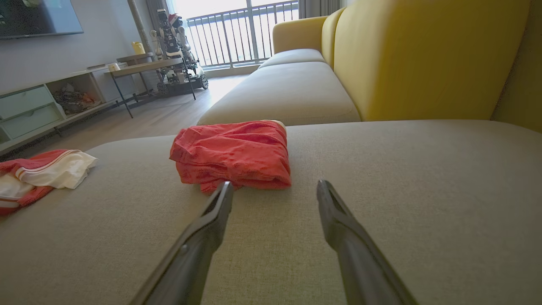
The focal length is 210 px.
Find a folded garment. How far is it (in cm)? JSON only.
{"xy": [232, 154], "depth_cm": 26.0}
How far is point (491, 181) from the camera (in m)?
0.248
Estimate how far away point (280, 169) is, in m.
0.251
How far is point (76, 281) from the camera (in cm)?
21.6
